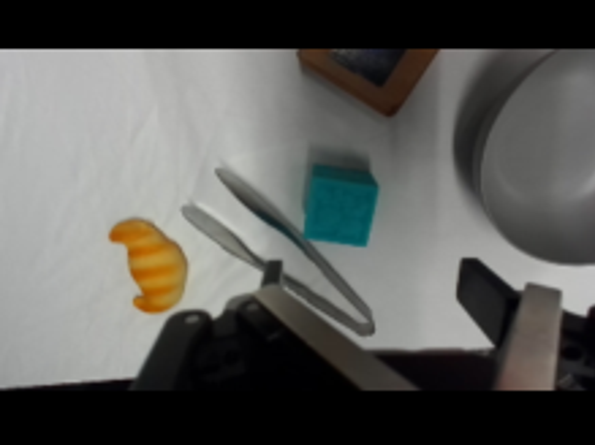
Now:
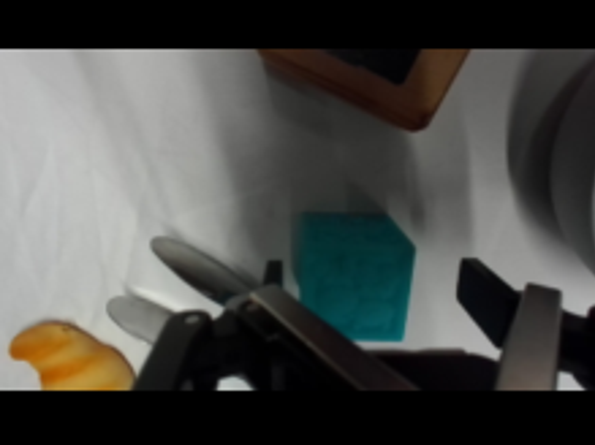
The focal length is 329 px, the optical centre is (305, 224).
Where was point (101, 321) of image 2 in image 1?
[171, 223]
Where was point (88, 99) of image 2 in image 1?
[185, 72]
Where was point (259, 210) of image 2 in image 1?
[285, 158]
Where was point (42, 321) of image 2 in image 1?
[132, 218]
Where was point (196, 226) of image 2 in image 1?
[243, 164]
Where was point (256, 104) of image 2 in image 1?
[292, 88]
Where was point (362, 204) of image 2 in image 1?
[353, 162]
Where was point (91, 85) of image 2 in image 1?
[188, 64]
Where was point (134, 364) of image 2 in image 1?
[188, 256]
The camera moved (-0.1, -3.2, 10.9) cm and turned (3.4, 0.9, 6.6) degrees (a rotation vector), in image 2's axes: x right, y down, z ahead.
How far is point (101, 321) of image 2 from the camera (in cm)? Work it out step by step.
Same point in image 1: (171, 223)
Lens distortion: small
With the camera's turn undone = (171, 223) rotated by (-3.4, -0.9, -6.6) degrees = (166, 258)
Parallax in x = 166 - 101 = 65 px
Pixels from centre = 166 - 305 = -139 px
Depth = (focal length × move right - pixels from centre × move ahead) / parallax = (329 × (-0.1) - (-139) × 10.9) / 65 = (-32.9 - (-1515.1)) / 65 = 1482.2 / 65 = 22.8 cm
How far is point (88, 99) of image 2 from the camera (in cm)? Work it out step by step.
Same point in image 1: (185, 72)
Lens distortion: small
With the camera's turn undone = (185, 72) rotated by (-3.4, -0.9, -6.6) degrees = (167, 109)
Parallax in x = 167 - 88 = 79 px
Pixels from centre = 167 - 305 = -138 px
Depth = (focal length × move right - pixels from centre × move ahead) / parallax = (329 × (-0.1) - (-138) × 10.9) / 79 = (-32.9 - (-1504.2)) / 79 = 1471.3 / 79 = 18.6 cm
